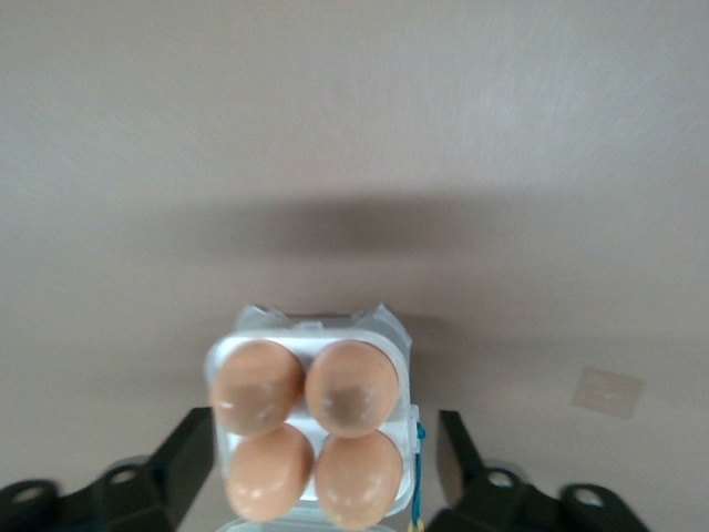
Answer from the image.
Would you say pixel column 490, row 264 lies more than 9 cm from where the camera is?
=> Yes
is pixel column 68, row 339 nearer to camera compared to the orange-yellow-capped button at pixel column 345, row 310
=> Can't see any orange-yellow-capped button
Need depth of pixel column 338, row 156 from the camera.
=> 21.2 cm
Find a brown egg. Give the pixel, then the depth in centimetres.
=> column 352, row 382, 18.4 cm
